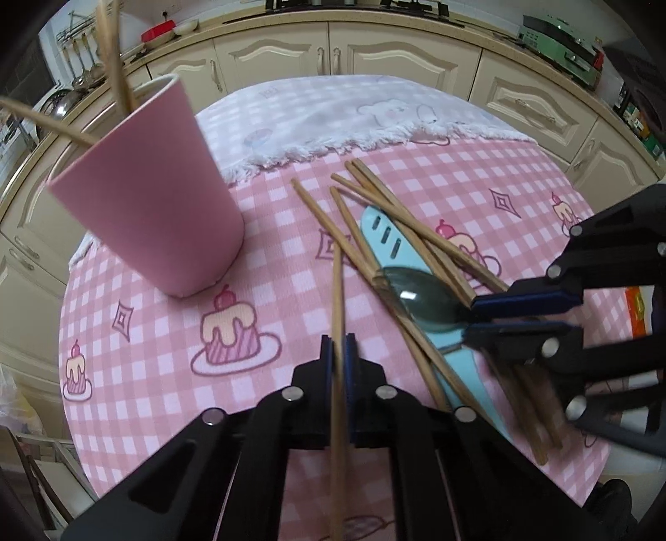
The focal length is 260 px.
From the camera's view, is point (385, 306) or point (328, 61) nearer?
point (385, 306)

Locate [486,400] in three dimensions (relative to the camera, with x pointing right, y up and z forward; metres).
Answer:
(0.080, -0.065, 0.107)

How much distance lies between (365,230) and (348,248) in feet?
0.058

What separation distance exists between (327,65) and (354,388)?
0.804 meters

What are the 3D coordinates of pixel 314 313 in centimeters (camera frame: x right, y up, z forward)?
(-1.1, -1.9, 13.6)

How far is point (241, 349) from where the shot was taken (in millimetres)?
128

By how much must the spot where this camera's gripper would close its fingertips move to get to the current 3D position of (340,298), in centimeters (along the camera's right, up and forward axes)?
(0.3, 2.4, 0.6)

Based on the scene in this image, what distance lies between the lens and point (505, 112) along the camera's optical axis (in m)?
0.489

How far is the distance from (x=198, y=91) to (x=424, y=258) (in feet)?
3.546

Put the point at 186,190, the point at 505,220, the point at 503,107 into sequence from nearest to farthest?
1. the point at 186,190
2. the point at 505,220
3. the point at 503,107

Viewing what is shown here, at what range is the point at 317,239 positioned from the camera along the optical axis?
156mm

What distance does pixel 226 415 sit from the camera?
6.6cm

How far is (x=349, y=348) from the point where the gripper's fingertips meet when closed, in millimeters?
23

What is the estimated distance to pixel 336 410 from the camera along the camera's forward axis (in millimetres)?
110

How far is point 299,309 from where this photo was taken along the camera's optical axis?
0.450ft

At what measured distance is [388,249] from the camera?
14.7 centimetres

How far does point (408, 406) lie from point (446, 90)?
2.515 ft

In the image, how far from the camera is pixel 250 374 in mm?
122

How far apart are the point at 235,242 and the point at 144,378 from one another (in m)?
0.106

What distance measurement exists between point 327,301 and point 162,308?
4.26 inches

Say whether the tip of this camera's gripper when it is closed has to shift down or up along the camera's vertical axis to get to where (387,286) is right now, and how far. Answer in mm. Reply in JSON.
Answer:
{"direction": "up", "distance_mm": 31}

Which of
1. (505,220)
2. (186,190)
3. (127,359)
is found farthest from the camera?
(505,220)

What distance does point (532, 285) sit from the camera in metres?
0.094

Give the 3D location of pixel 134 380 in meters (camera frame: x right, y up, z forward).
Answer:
(-0.128, -0.065, 0.116)

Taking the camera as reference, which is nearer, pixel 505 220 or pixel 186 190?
pixel 186 190

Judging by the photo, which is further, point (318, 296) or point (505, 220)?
point (505, 220)

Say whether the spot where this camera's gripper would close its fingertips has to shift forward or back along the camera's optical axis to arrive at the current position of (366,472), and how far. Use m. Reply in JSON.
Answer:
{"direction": "back", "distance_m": 0.032}
